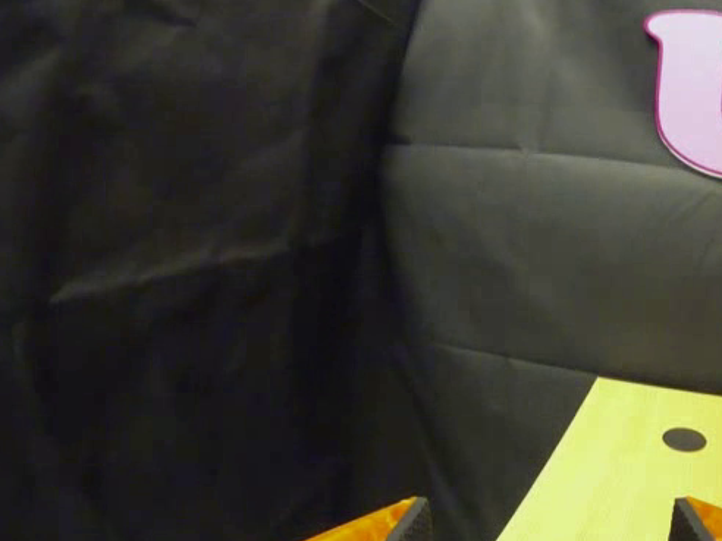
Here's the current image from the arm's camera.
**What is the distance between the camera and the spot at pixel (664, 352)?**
540 mm

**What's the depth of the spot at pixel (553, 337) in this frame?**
647 mm

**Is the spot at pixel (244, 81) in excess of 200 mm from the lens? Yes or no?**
Yes

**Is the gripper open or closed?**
The gripper is open, with a wide gap between its fingers.

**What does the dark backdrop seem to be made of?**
It seems to be made of creased black fabric or thin sheeting.

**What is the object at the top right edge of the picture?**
A flat pink shape with a darker pink edge

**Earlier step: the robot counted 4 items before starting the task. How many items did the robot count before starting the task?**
The robot counted 4 items.

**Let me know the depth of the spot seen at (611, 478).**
348 mm

